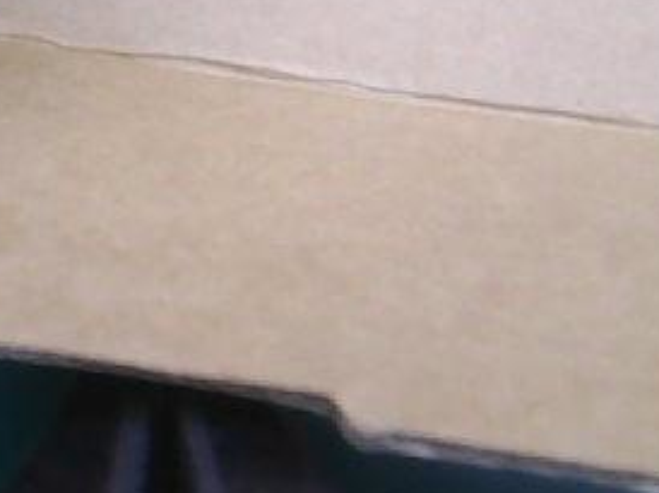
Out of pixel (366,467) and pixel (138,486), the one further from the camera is pixel (366,467).
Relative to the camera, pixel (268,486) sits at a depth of 8.8cm.
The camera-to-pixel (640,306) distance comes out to 11.9cm.
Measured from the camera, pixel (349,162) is 14.7cm away.
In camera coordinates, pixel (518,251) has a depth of 12.7cm.
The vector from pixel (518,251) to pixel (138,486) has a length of 5.3cm.
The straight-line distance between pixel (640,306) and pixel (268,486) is 4.7cm.
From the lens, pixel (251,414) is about 9.8cm away.
